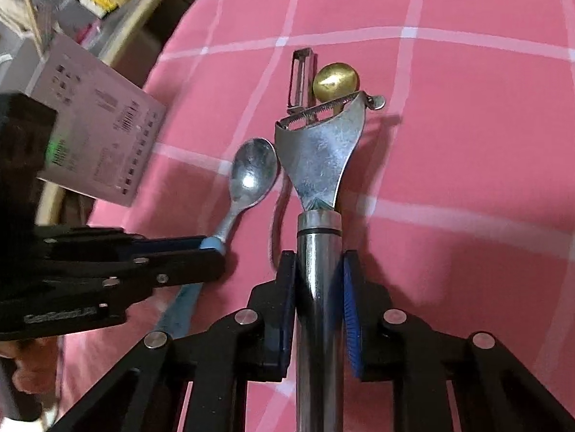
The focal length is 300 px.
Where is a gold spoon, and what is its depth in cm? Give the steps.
Location: (337, 79)
Edges: (312, 88), (357, 72)
Apparent size = sqrt((357 - 312)^2 + (88 - 72)^2) = 48 px
Actual size ≈ 2.8 cm
Depth = focal length * actual size / apparent size = 300 * 2.8 / 48 = 17.5 cm
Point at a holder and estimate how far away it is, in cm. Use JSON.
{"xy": [95, 129], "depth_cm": 19.2}
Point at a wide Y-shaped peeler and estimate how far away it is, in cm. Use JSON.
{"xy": [320, 148], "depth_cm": 12.6}
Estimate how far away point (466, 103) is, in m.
0.130
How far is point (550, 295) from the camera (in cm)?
8.1
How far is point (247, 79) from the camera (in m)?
0.213
